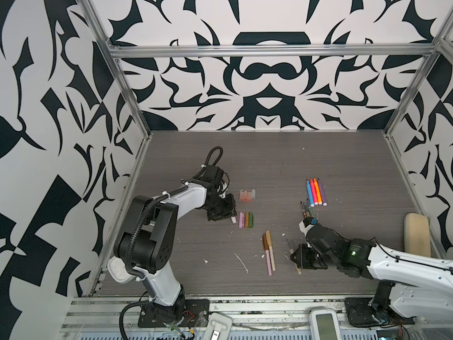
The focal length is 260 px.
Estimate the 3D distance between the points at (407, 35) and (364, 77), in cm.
19.8
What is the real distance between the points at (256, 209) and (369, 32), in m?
0.77
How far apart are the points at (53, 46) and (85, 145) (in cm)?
30.0
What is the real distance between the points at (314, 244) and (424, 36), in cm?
85.6
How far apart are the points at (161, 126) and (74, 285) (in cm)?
72.1
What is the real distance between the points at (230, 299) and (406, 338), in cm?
50.3
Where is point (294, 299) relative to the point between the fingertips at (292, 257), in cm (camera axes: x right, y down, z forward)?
0.4, 11.7, -3.1
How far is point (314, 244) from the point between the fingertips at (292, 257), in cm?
20.1
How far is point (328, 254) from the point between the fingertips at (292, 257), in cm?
21.3
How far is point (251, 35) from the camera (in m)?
0.93
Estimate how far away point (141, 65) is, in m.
1.02
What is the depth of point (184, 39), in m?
0.94
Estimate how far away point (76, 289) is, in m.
0.80
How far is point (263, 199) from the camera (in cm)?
99.9
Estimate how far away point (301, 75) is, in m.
1.05
